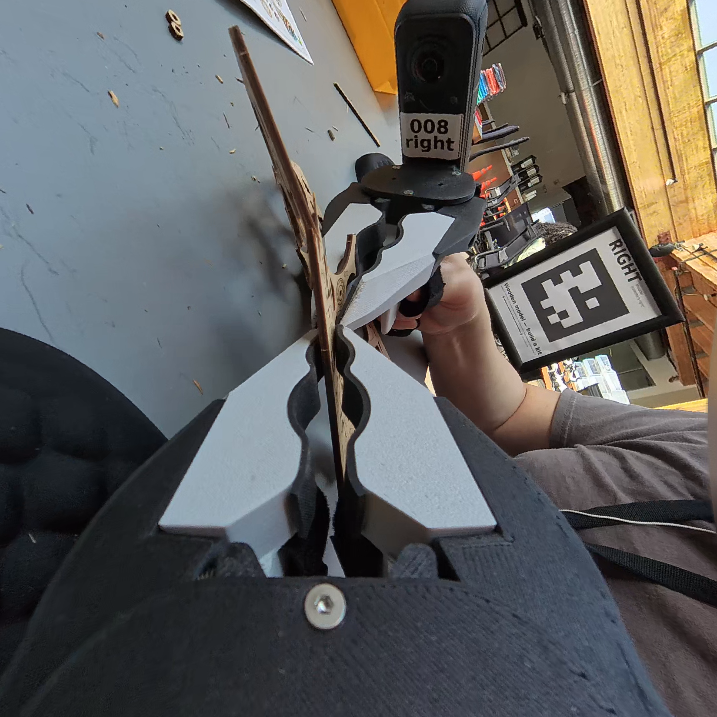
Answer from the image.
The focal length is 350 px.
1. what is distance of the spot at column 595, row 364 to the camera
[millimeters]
4802 mm.
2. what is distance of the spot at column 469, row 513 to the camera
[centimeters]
6.7 cm.
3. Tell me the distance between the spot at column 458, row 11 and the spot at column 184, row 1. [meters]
0.159 m.
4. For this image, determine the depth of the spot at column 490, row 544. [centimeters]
6.3 cm.
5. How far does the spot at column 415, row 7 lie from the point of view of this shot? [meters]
0.180 m.
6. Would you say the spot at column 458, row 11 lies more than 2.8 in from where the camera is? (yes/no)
Yes.
